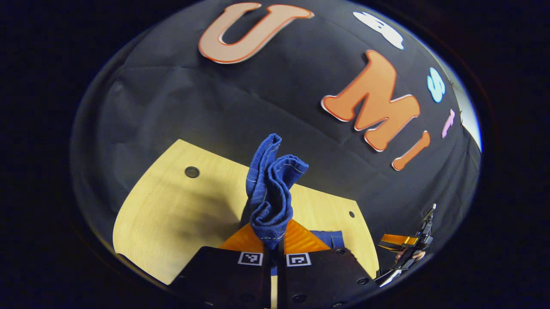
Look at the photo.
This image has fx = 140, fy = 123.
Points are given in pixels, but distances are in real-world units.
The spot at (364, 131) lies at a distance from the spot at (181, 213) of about 27.3 in.
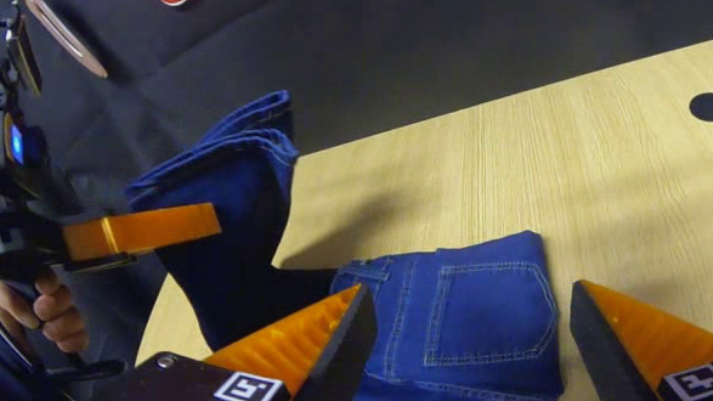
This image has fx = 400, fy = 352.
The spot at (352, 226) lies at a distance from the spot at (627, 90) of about 16.4 in.
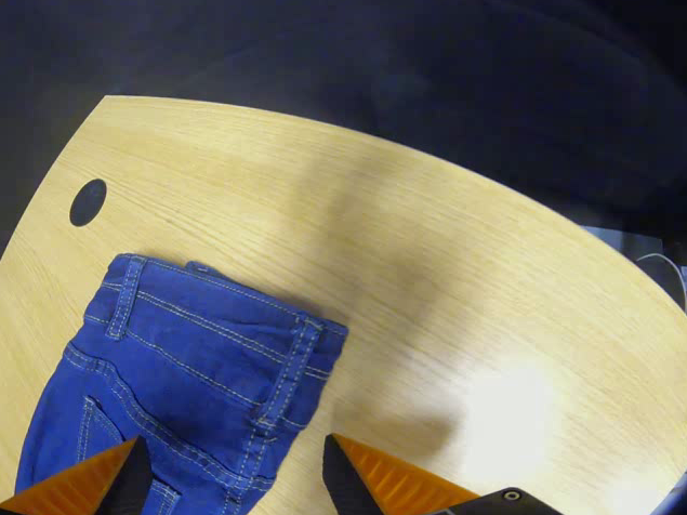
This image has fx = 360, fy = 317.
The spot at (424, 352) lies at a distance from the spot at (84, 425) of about 8.9 in.
